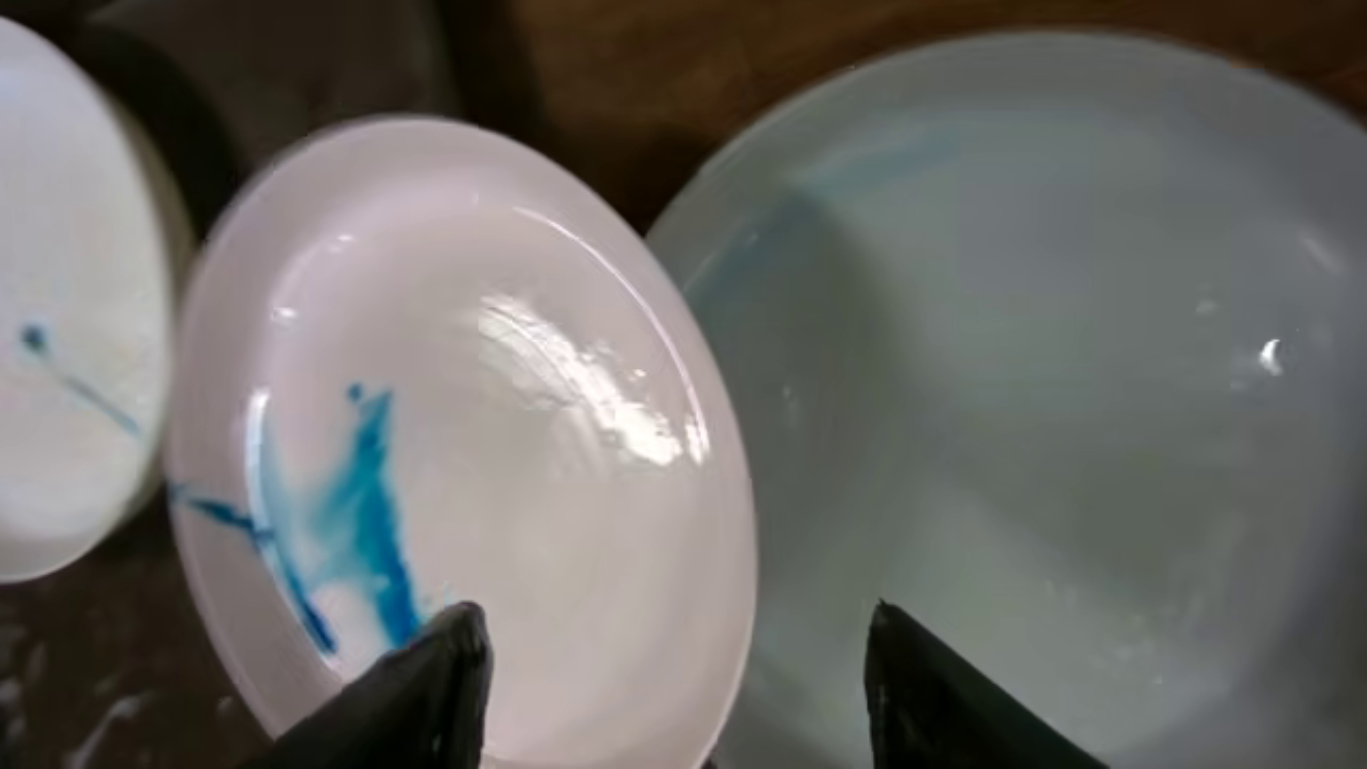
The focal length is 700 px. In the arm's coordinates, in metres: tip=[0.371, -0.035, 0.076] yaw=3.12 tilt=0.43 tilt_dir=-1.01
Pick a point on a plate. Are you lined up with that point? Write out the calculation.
Plate: at (458, 438)
Where the gripper would land: (756, 500)
Gap right in the image ≈ -0.079 m
Gap up in the image ≈ 0.012 m
Image right, in the arm's axes = (cos(yaw), sin(yaw)) = (cos(3.12), sin(3.12)) = (-1.000, 0.022)
Image up, in the arm's axes = (-sin(yaw), cos(yaw)) = (-0.022, -1.000)
Move = gap right × image right + gap up × image up = -0.079 × (-1.000, 0.022) + 0.012 × (-0.022, -1.000) = (0.079, -0.014) m
Target = tip + move = (0.371, -0.035) + (0.079, -0.014) = (0.450, -0.049) m
Length of the move = √(0.079² + (-0.014)²) = 0.080 m
Lined up (within 0.02 m)? 0.080 ≥ 0.02, so no
